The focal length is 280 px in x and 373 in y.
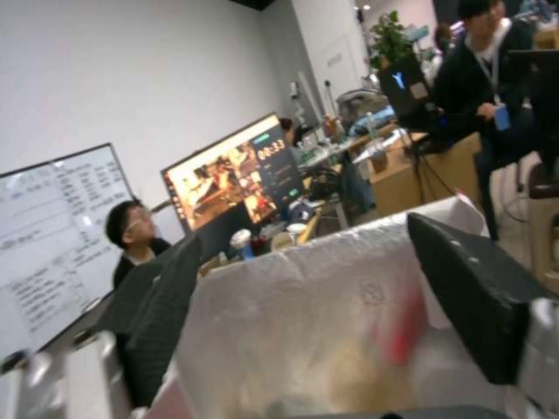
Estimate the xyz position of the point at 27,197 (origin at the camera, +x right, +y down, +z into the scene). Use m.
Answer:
(-1.819, -0.087, 2.018)

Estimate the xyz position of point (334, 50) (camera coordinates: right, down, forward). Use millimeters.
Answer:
(1031, -2302, 5340)

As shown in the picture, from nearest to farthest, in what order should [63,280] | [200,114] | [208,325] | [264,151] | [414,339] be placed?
1. [414,339]
2. [208,325]
3. [264,151]
4. [63,280]
5. [200,114]

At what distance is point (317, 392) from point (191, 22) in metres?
4.679

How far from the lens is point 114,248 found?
97.92 inches

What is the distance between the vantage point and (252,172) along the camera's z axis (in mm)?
1564

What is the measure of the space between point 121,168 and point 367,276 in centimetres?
290.7

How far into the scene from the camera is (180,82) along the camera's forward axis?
3.720m

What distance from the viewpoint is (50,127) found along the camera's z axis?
231.5 cm

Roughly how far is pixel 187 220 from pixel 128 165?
1.819m

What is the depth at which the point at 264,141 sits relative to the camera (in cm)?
159.6

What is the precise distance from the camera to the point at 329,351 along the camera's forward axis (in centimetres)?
33.2

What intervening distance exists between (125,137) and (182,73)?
4.138 ft

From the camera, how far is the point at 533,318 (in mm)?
74

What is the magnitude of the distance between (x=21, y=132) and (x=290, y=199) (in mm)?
2131

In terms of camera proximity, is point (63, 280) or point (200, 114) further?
point (200, 114)

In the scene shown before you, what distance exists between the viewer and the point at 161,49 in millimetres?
3570

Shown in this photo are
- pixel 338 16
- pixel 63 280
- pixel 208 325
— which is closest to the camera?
pixel 208 325

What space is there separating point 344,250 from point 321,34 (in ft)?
18.773

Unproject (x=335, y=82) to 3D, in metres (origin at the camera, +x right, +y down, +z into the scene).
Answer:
(1.064, -1.887, 5.463)

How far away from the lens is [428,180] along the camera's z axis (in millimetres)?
1370

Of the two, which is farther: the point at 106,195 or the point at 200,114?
the point at 200,114

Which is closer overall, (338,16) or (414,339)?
(414,339)
